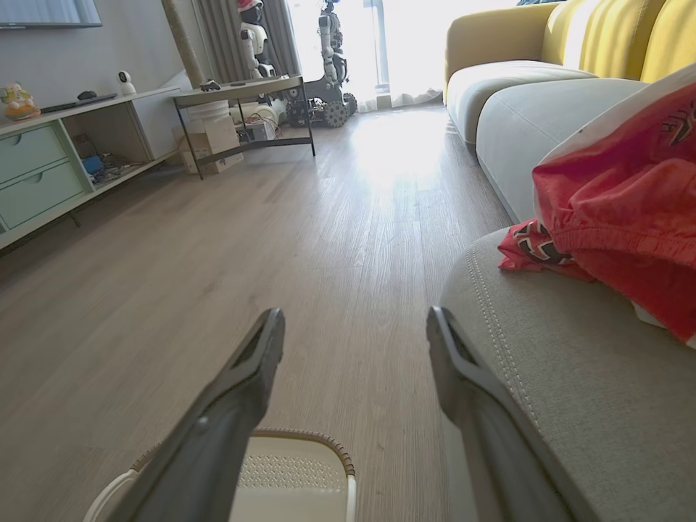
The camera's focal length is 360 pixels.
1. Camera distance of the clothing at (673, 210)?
20.9 centimeters.
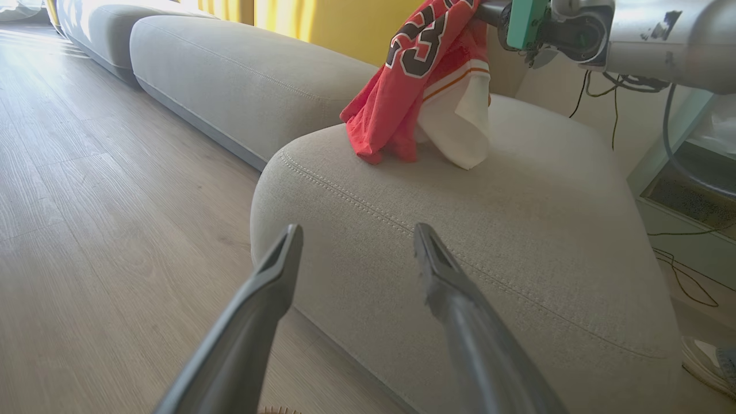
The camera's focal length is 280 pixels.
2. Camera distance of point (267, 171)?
42.8 centimeters.
